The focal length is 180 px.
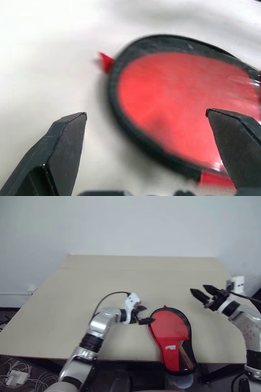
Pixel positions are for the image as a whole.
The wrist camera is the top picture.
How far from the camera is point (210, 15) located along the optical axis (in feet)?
1.11

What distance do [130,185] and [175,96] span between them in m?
0.09

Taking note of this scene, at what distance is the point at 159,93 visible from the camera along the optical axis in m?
0.17

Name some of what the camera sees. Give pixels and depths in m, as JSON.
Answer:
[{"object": "table tennis paddle", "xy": [183, 109], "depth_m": 0.158}]

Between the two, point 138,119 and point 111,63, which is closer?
point 138,119

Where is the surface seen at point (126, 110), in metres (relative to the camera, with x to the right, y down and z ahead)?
(-0.003, 0.010, 0.145)

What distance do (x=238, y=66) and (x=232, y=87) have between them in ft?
0.16

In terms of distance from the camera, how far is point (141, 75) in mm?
178

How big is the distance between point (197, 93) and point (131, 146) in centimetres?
9.0

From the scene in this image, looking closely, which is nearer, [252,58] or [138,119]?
[138,119]

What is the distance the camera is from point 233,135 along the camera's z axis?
80 mm

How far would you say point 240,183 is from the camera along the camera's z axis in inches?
2.90

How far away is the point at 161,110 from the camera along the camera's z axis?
0.500 feet

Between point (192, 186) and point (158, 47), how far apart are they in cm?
15.8

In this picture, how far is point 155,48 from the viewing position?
0.712 ft

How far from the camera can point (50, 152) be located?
0.06 m

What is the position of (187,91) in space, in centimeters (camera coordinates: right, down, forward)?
(5.6, -0.6, 17.7)

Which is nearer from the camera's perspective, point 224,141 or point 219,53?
point 224,141
